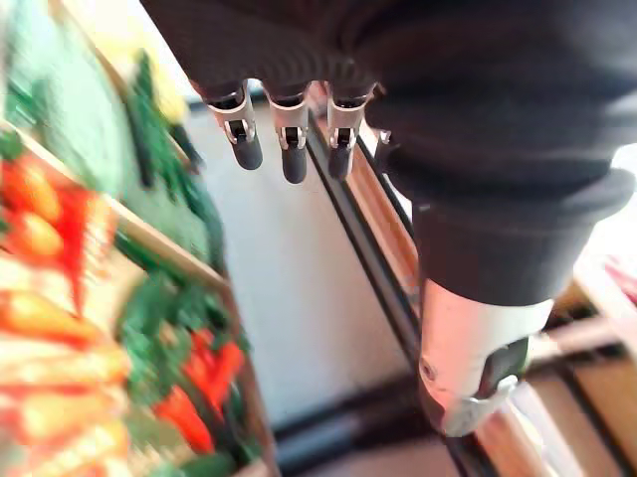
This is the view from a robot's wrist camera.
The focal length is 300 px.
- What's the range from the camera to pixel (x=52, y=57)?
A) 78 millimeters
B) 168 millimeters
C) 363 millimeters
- C)
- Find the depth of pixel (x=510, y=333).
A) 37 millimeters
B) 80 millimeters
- B)
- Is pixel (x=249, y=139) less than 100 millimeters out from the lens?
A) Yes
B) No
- B)
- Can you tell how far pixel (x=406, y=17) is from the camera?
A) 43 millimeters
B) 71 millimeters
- A)
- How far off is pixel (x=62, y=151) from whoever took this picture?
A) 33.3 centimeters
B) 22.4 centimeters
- A)
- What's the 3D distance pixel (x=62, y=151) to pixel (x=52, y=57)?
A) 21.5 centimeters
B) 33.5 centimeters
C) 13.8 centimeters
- C)
